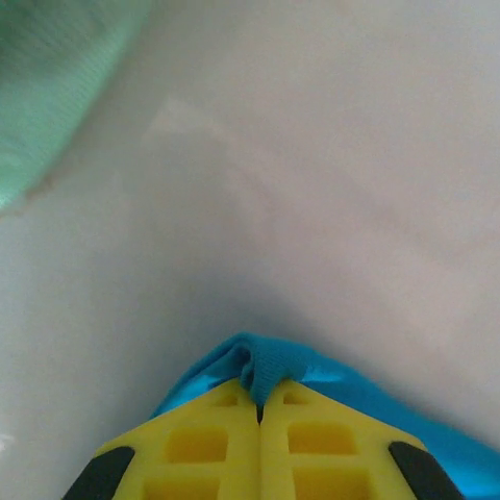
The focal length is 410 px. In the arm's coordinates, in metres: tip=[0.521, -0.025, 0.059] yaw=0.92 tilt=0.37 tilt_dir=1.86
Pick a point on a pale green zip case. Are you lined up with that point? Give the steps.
Pale green zip case: pixel (15, 70)
Spot straight below the gripper: (237, 347)
Offset right in the image: about -0.051 m
Offset up in the image: about 0.075 m
Image right, in the arm's axes = (cos(yaw), sin(yaw)) = (cos(0.92), sin(0.92)) = (0.606, 0.796)
Image up, in the arm's axes = (-sin(yaw), cos(yaw)) = (-0.796, 0.606)
Move = offset right * image right + offset up * image up = -0.051 * (0.606, 0.796) + 0.075 * (-0.796, 0.606) = (-0.091, 0.005) m
Target = tip + move = (0.521, -0.025) + (-0.091, 0.005) = (0.430, -0.020) m
Length of the move = sqrt((-0.091)^2 + 0.005^2) = 0.091 m
Lined up (within 0.02 m)? 0.091 >= 0.02, so no
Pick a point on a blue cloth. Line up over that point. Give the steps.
Blue cloth: pixel (481, 473)
Spot straight below the gripper: (237, 347)
Offset right in the image: about 0.086 m
Offset up in the image: about -0.053 m
Image right, in the arm's axes = (cos(yaw), sin(yaw)) = (cos(0.92), sin(0.92)) = (0.606, 0.796)
Image up, in the arm's axes = (-sin(yaw), cos(yaw)) = (-0.796, 0.606)
Move = offset right * image right + offset up * image up = 0.086 * (0.606, 0.796) + (-0.053) * (-0.796, 0.606) = (0.094, 0.036) m
Target = tip + move = (0.521, -0.025) + (0.094, 0.036) = (0.615, 0.011) m
Length of the move = sqrt(0.094^2 + 0.036^2) = 0.101 m
Lined up before the move (within 0.02 m)? 0.101 >= 0.02, so no
